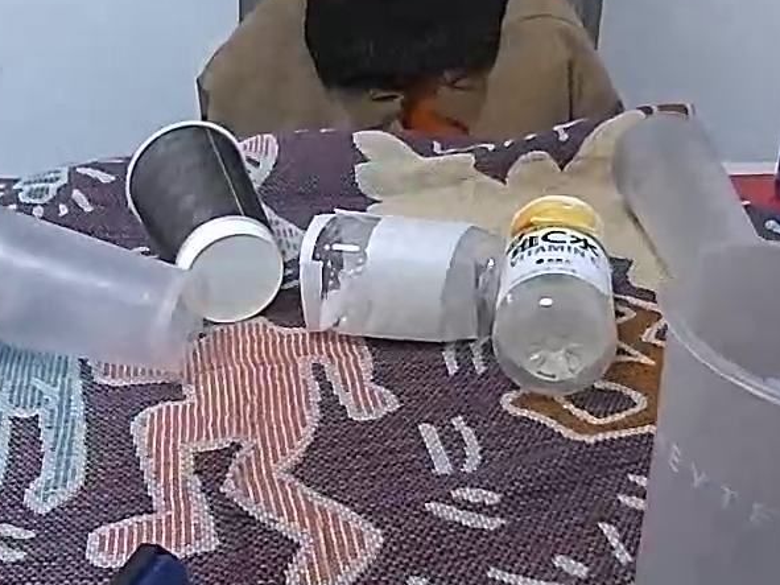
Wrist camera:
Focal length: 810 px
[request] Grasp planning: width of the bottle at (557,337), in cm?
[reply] 5.6
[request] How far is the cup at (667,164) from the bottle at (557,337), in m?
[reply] 0.219
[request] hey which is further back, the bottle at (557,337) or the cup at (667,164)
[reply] cup
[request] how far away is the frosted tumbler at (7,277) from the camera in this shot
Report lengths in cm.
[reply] 36.9
